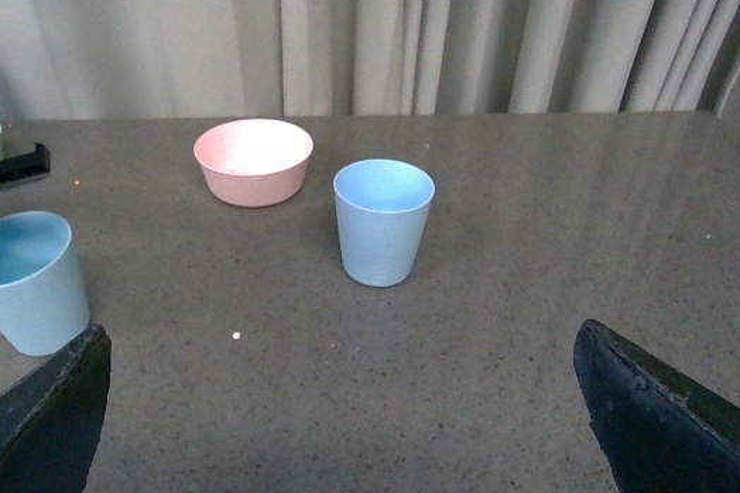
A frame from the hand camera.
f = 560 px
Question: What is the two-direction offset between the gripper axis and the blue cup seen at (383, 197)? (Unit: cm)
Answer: 6.6 cm to the right and 15.9 cm down

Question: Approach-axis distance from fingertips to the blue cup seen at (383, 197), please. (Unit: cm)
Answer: 34.4 cm

